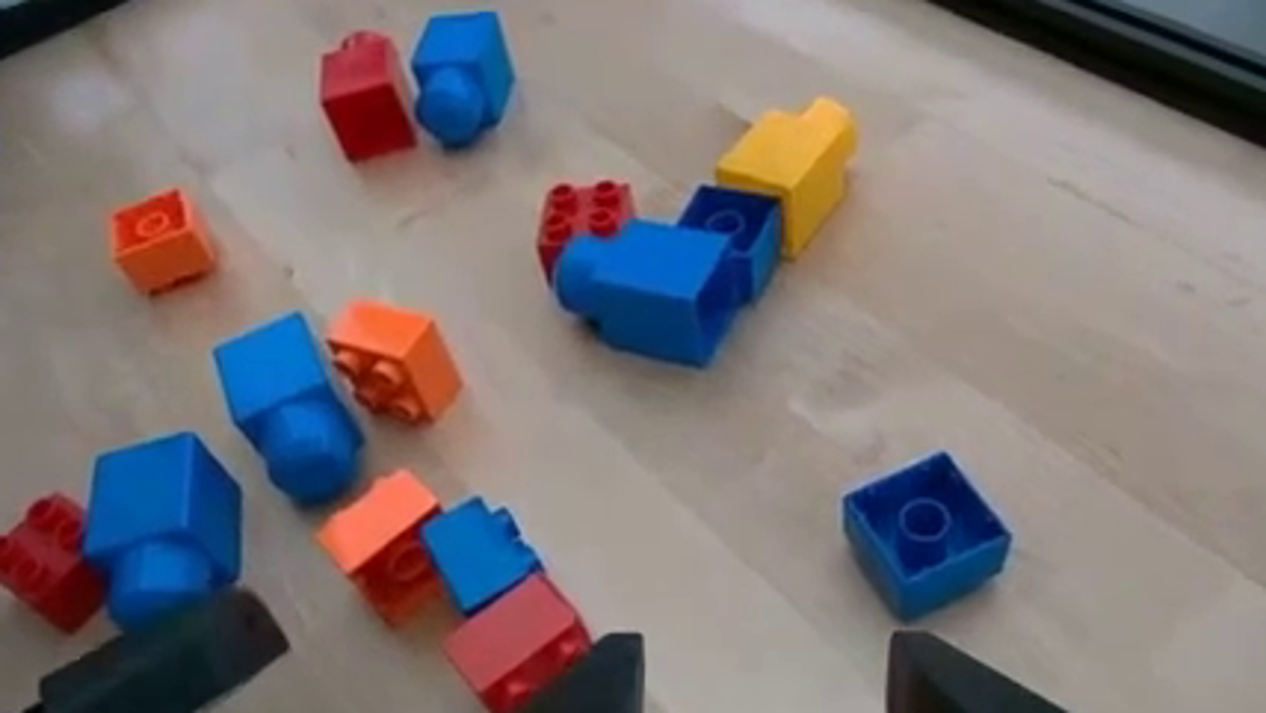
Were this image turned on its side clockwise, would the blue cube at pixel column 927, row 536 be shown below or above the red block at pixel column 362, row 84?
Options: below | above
below
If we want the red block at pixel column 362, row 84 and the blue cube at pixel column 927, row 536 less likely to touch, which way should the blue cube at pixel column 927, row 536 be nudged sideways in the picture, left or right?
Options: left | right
right
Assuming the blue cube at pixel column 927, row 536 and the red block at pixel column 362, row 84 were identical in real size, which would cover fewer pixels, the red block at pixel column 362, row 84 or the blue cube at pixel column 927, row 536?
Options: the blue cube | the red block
the red block
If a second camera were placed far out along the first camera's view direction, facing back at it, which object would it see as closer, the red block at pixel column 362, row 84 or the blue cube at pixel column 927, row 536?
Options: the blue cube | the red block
the red block
